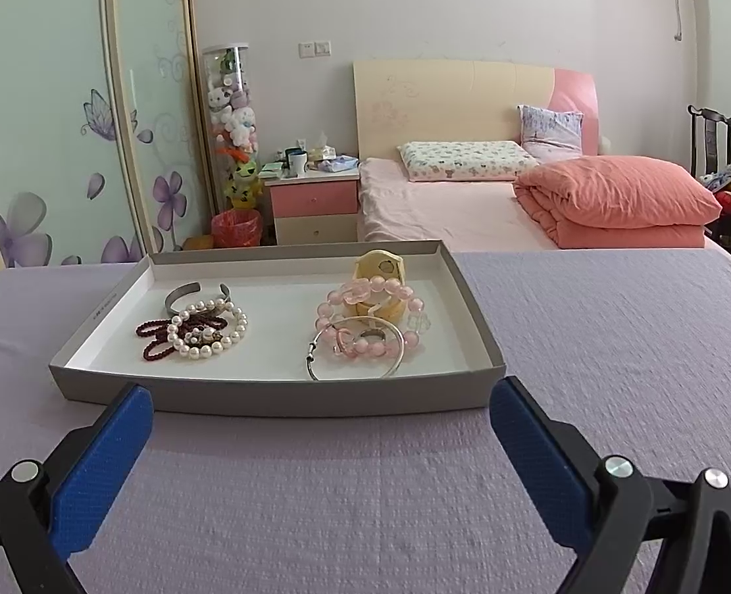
<question>Identify whichever of the point at column 141, row 19 and the point at column 545, row 134 lies farther from the camera.</question>
<answer>The point at column 545, row 134</answer>
<question>Identify whichever of the point at column 302, row 432 and the point at column 554, row 70 lies farther from the camera.</question>
<answer>The point at column 554, row 70</answer>
<question>Identify whichever of the point at column 496, row 225 and the point at column 480, row 132 lies farther from the camera.</question>
<answer>The point at column 480, row 132</answer>
<question>Based on this photo, what's the distance between the point at column 480, row 132 and the point at column 554, row 70? (in centimeters)</question>
<answer>Approximately 64 centimetres</answer>
